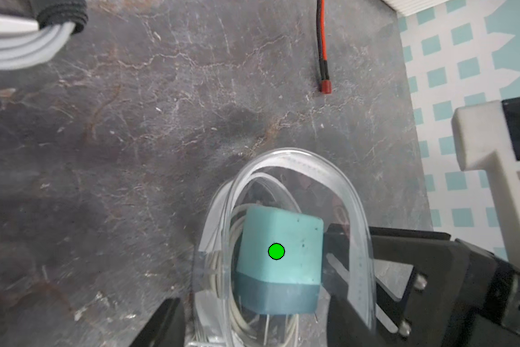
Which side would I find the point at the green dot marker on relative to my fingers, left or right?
right

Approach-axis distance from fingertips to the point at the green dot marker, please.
5 cm

